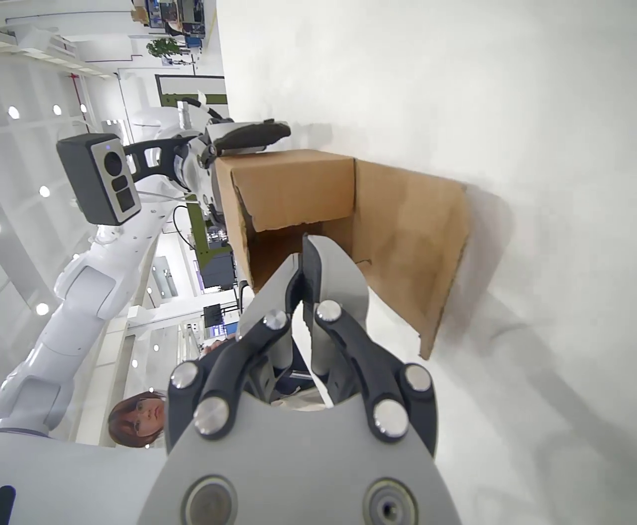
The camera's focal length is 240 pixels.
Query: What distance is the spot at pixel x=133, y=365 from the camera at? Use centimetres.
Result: 476.3 centimeters.
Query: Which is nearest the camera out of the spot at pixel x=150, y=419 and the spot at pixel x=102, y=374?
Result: The spot at pixel x=150, y=419.
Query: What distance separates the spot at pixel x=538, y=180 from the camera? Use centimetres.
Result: 6.7 centimeters.
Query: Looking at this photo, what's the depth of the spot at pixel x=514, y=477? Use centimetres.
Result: 8.8 centimeters.
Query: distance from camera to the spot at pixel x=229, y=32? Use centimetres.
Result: 39.5 centimeters.
